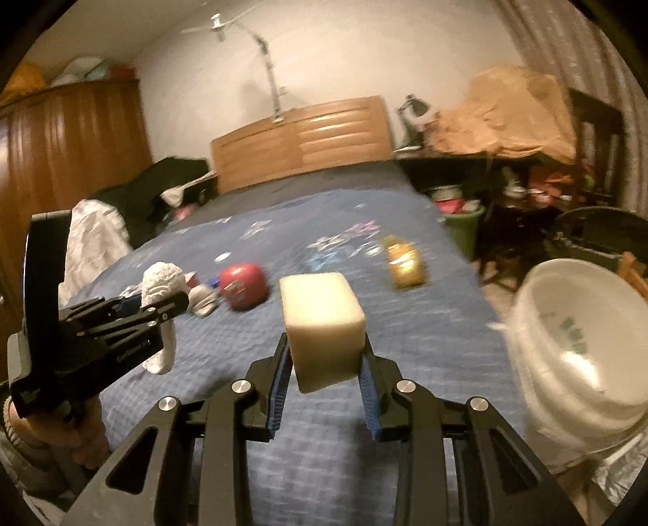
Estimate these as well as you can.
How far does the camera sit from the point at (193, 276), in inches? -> 20.2 inches
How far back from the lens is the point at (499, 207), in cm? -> 90.8 centimetres
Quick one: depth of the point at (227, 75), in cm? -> 174.9 centimetres
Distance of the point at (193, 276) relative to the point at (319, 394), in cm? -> 42.9 centimetres
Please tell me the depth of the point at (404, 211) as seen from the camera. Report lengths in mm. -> 680 millimetres
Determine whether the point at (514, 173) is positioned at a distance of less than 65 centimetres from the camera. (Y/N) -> N
